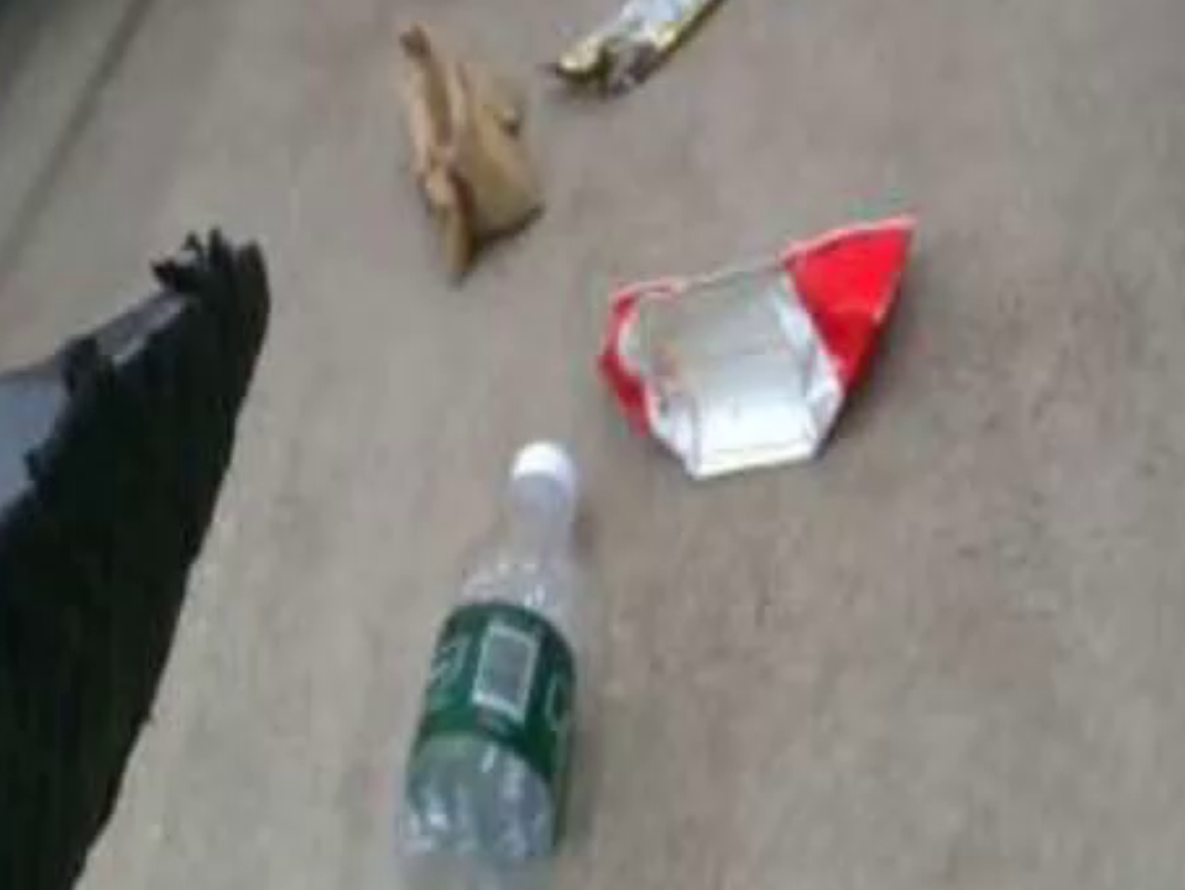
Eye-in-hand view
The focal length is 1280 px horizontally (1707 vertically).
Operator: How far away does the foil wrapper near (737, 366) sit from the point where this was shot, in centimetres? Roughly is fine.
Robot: I'd estimate 59 cm.
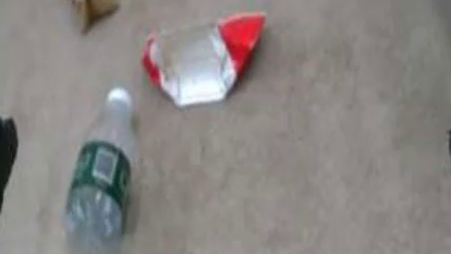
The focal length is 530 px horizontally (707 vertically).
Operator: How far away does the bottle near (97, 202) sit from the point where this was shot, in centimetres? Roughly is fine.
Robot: I'd estimate 54 cm.
